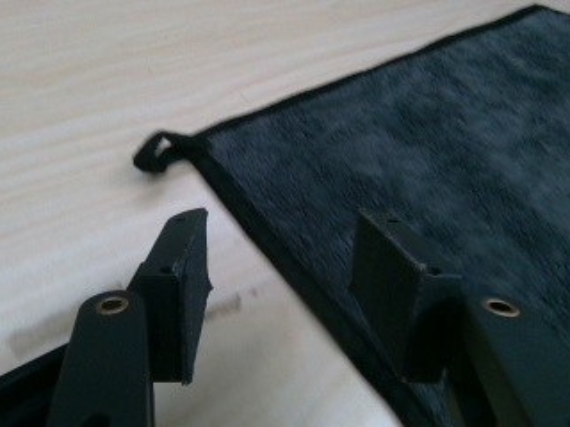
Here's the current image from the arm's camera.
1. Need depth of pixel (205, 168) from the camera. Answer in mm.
174 mm
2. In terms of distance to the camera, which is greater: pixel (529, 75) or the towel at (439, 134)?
pixel (529, 75)
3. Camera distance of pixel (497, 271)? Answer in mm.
182 mm
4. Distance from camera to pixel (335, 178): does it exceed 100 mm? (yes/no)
yes
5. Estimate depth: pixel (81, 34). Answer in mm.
207 mm
